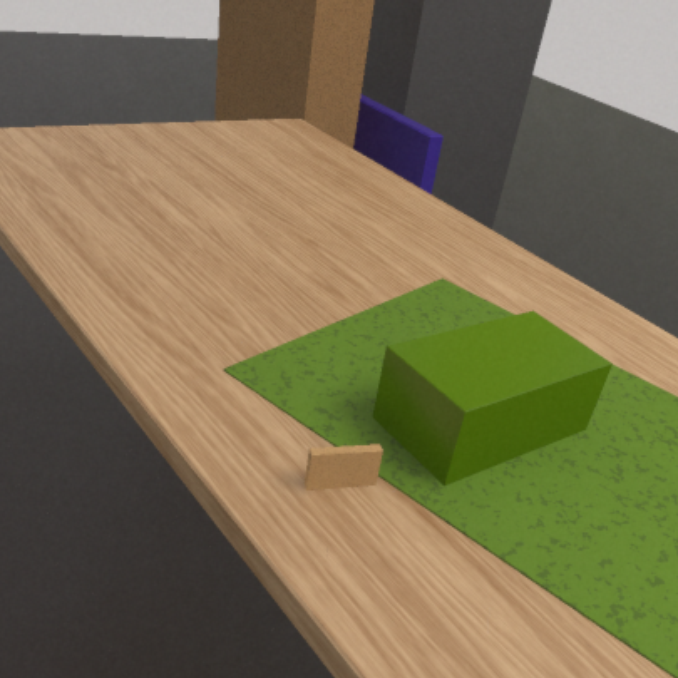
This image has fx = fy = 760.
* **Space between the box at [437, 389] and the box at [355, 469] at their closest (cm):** 4.3
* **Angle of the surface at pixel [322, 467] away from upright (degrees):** 0
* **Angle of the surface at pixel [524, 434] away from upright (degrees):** 0
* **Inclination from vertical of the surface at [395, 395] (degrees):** 0
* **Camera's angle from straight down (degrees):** 60
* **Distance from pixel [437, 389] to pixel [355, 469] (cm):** 8.4
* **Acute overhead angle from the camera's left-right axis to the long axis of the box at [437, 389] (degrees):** 34
